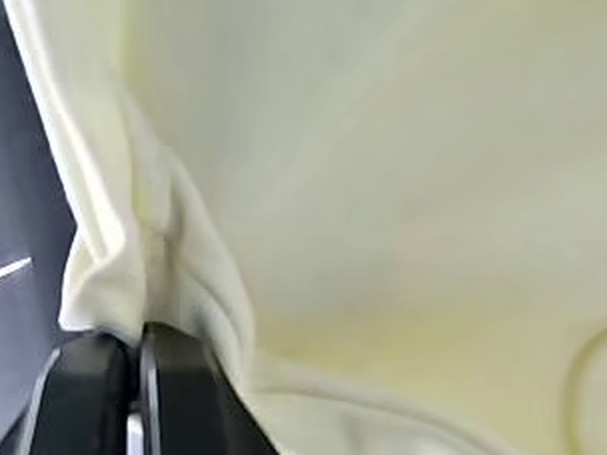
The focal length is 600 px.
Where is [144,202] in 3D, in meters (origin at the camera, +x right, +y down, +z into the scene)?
(-0.024, -0.004, 0.091)

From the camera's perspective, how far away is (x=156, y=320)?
8.8 cm

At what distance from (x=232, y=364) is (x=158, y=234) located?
0.076 feet

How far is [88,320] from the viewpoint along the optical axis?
80mm

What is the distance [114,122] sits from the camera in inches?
3.50

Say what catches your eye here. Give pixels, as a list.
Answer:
- T-shirt (440, 124)

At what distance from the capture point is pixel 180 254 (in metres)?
0.093

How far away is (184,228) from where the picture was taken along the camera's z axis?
0.094m

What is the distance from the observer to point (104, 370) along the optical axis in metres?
0.069

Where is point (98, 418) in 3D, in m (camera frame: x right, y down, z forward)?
(-0.022, 0.021, 0.062)

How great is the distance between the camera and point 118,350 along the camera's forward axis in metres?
0.074

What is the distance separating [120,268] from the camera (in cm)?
8.3
